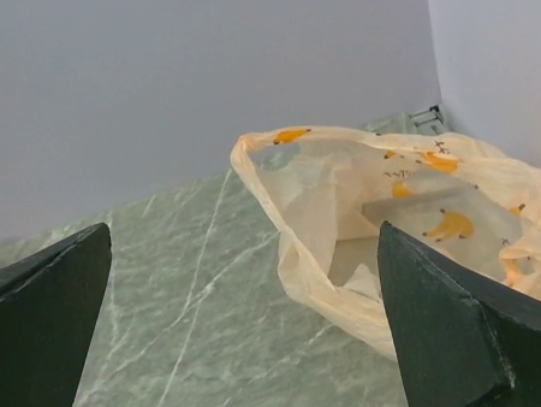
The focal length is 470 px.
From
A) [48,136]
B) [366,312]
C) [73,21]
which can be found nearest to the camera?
[366,312]

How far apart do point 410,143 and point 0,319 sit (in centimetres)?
51.0

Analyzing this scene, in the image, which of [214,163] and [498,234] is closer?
[498,234]

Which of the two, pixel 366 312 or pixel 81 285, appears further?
pixel 366 312

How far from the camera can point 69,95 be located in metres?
0.749

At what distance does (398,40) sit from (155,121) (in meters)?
0.422

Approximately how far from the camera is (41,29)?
0.680 m

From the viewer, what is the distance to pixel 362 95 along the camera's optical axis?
80.5 cm

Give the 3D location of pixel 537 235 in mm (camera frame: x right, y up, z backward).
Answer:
(221, -26, -396)

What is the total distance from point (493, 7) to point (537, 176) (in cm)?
23.2

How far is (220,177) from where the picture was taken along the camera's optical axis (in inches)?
33.48

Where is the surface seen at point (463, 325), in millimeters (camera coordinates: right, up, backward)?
(35, -22, -88)

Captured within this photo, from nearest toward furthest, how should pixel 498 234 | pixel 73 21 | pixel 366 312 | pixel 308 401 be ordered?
pixel 366 312, pixel 308 401, pixel 498 234, pixel 73 21

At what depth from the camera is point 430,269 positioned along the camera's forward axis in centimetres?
10.7

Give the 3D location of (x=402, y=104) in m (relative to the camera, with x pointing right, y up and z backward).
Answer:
(0.230, 0.174, -0.823)

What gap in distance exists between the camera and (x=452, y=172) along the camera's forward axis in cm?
50.2

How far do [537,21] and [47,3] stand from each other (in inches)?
24.75

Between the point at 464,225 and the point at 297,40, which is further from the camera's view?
the point at 297,40

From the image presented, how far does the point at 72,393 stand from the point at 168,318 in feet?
1.741

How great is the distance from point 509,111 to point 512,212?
0.195m

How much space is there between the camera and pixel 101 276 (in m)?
0.142

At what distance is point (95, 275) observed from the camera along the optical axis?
0.136 m

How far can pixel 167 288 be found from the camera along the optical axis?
2.228ft
